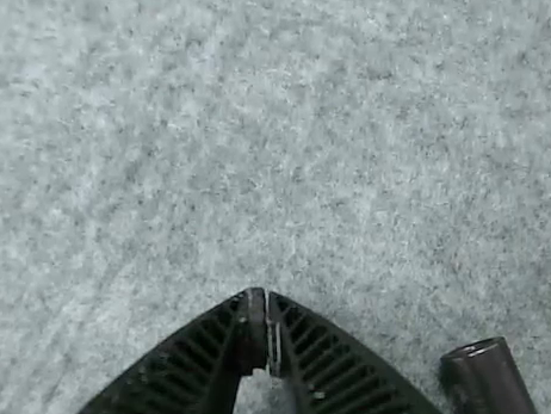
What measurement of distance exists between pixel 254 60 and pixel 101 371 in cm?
10.1

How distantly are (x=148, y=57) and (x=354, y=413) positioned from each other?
0.123 metres

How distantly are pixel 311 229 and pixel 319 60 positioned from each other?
55mm

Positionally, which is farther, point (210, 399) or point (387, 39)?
point (387, 39)

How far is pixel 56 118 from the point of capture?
0.527ft

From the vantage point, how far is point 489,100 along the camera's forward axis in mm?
169

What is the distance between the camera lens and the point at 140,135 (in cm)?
16.1

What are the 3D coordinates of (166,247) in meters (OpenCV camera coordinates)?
(-0.031, 0.011, 0.152)

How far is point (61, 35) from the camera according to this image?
0.554ft

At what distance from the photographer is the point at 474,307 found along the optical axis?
0.151 metres

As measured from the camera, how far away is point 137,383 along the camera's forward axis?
99 mm

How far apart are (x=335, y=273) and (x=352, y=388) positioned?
0.193 feet

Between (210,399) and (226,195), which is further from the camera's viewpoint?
(226,195)

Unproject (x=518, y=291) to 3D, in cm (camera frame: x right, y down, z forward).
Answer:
(6.9, 2.4, 15.3)

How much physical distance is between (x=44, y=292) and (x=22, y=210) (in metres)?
0.024

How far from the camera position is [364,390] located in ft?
0.314

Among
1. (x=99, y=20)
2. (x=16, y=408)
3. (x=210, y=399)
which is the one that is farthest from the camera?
(x=99, y=20)

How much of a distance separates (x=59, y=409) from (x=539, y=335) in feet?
0.428

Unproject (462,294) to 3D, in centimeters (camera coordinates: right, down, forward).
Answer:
(5.3, 2.5, 15.2)

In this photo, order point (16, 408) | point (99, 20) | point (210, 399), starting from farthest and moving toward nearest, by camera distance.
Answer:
point (99, 20), point (16, 408), point (210, 399)

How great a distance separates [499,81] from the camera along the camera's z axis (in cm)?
17.1

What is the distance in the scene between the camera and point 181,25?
17.2 cm

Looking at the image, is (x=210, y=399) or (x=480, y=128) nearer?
(x=210, y=399)
